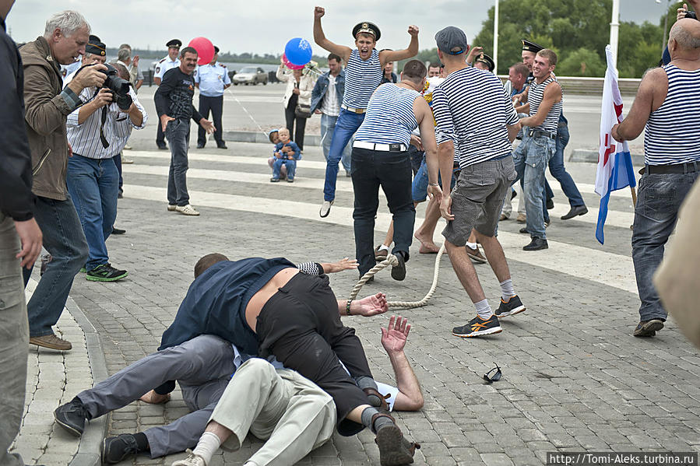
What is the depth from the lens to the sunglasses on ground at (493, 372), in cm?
476.2
